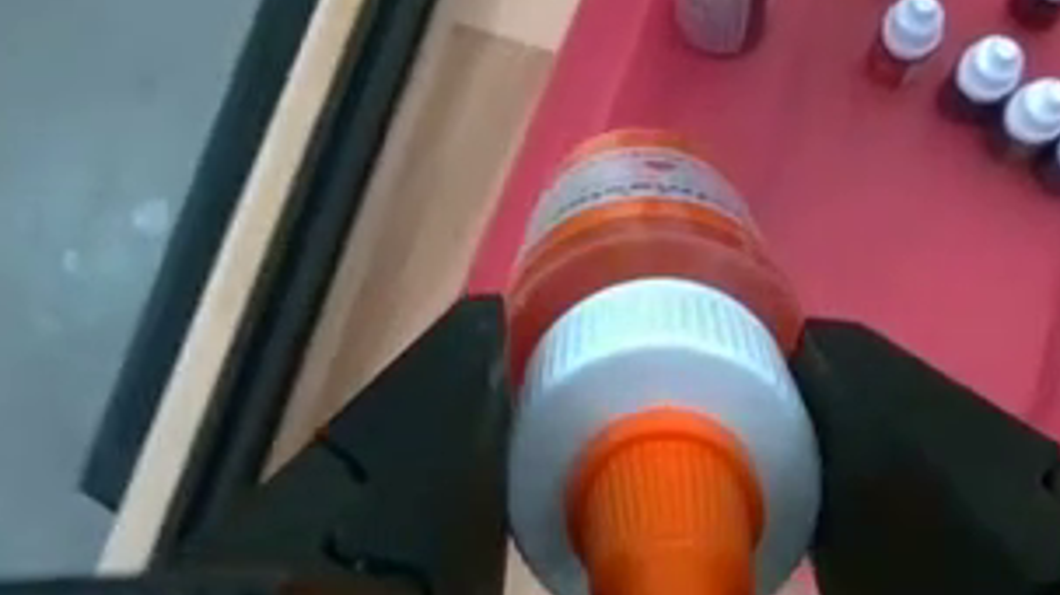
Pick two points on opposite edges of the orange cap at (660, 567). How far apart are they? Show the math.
Real span ≈ 1.2 cm
Edges: (585, 567), (750, 567)
Span in the image = 750 − 585 = 165 px
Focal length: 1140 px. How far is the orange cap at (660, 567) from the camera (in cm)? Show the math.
Distance from the camera = focal length × real span ÷ span in the image = 1140 × 1.2 ÷ 165 = 8.3 cm
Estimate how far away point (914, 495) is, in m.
0.078
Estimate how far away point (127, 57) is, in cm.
134.6
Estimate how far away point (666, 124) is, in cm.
39.1
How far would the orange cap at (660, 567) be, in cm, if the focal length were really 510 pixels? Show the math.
Distance from the camera = focal length × real span ÷ span in the image = 510 × 1.2 ÷ 165 = 3.7 cm
